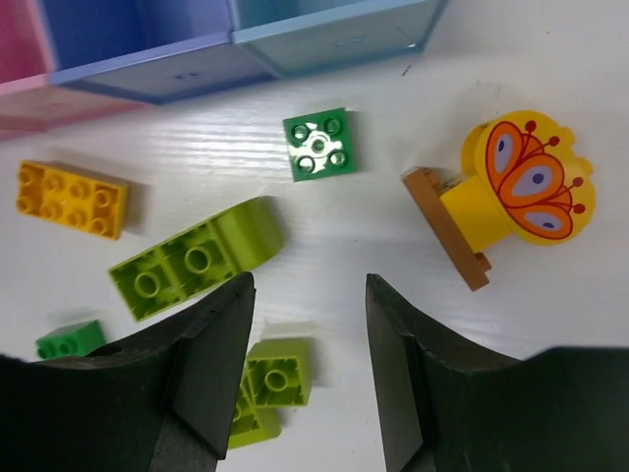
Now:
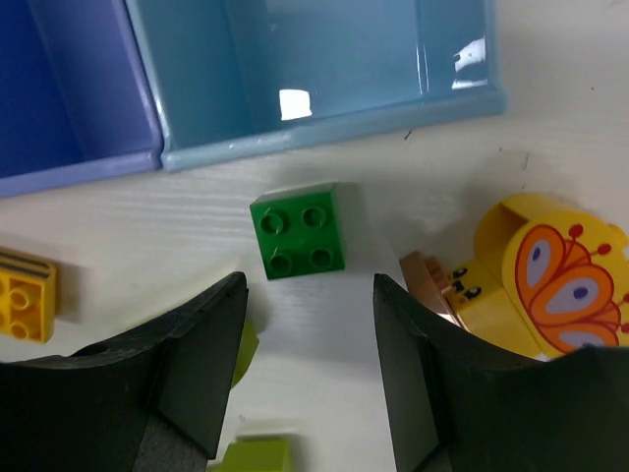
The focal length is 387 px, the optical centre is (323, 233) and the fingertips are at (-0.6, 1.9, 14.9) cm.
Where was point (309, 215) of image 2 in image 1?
[327, 123]
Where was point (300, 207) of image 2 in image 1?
[321, 118]
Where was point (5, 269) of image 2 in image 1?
[91, 179]
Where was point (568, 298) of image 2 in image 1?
[529, 183]
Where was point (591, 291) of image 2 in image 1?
[546, 177]
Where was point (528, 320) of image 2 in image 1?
[498, 202]
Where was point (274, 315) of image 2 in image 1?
[298, 220]
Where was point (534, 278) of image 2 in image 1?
[500, 166]
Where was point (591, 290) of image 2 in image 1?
[546, 176]
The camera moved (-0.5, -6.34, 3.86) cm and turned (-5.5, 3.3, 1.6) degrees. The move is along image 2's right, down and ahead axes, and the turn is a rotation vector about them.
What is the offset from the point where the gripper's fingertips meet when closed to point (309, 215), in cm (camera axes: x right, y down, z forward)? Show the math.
Match in image 1: (327, 123)
Lens distortion: small
With the camera's turn undone = (327, 123) rotated by (5.5, -3.3, -1.6) degrees = (301, 82)
Parallax in y = 82 − 215 = -133 px
Pixels from centre = 82 − 233 = -151 px
Depth = (focal length × move down − pixels from centre × move ahead) / parallax = (387 × (-6.34) − (-151) × 3.86) / (-133) = (-2453.58 − (-582.86)) / (-133) = -1870.72 / (-133) = 14.1 cm
Right of the camera = (x − centre x) × depth / focal length = (309 − 323) × 14.1 / 387 = -0.5 cm
Down from the camera = (y − centre y) × depth / focal length = (215 − 233) × 14.1 / 387 = -0.7 cm
Offset = (right, down, depth) − fingertips = (-0.5, -0.7, 14.1) − (-0.6, 1.9, 14.9) = (0.1, -2.6, -0.8) cm
Between the fingers? no
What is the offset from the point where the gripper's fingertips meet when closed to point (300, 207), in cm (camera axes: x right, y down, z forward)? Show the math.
Match in image 1: (321, 118)
Lens distortion: small
With the camera's turn undone = (321, 118) rotated by (5.5, -3.3, -1.6) degrees = (294, 76)
Parallax in y = 76 − 207 = -131 px
Pixels from centre = 76 − 233 = -157 px
Depth = (focal length × move down − pixels from centre × move ahead) / parallax = (387 × (-6.34) − (-157) × 3.86) / (-131) = (-2453.58 − (-606.02)) / (-131) = -1847.56 / (-131) = 14.1 cm
Right of the camera = (x − centre x) × depth / focal length = (300 − 323) × 14.1 / 387 = -0.8 cm
Down from the camera = (y − centre y) × depth / focal length = (207 − 233) × 14.1 / 387 = -0.9 cm
Offset = (right, down, depth) − fingertips = (-0.8, -0.9, 14.1) − (-0.6, 1.9, 14.9) = (-0.2, -2.8, -0.8) cm
Between the fingers? no
